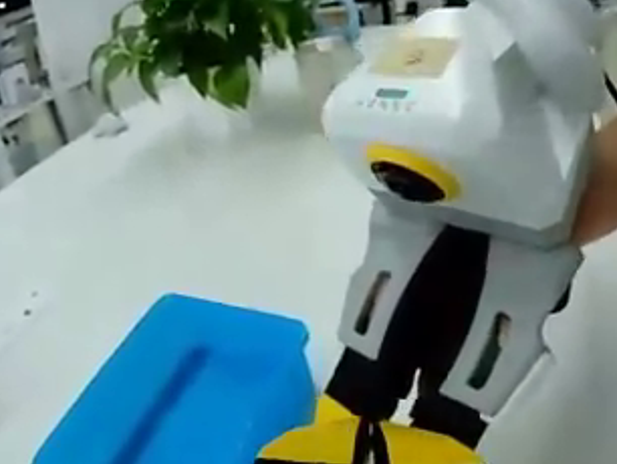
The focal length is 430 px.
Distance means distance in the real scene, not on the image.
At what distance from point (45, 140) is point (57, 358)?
11.756ft

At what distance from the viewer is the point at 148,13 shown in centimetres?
57.3

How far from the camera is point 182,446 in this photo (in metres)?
0.246

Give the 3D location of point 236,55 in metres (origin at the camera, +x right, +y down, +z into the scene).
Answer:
(-0.112, -0.256, 0.585)

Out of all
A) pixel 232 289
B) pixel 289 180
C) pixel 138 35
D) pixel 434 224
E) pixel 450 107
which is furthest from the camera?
pixel 138 35

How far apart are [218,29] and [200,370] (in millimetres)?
419

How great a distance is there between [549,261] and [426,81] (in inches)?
2.91

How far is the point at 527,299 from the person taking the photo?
0.412 feet

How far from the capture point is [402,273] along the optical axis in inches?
6.18

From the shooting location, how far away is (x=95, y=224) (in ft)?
1.778

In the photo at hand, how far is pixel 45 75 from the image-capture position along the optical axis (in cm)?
288.7

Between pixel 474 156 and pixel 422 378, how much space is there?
0.100m

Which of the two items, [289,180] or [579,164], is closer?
[579,164]

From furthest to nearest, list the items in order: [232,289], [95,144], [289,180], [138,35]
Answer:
[95,144], [138,35], [289,180], [232,289]

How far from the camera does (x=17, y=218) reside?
63.4 centimetres

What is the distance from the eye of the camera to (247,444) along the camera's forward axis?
198 millimetres

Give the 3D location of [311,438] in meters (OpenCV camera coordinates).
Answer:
(-0.001, 0.053, 0.100)

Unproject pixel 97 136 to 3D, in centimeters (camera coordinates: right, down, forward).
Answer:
(-52.7, -22.5, 94.2)

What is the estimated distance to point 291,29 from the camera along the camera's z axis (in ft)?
1.950

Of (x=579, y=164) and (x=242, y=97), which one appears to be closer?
(x=579, y=164)

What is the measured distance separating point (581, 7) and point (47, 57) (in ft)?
12.620

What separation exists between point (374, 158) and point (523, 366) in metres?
0.082
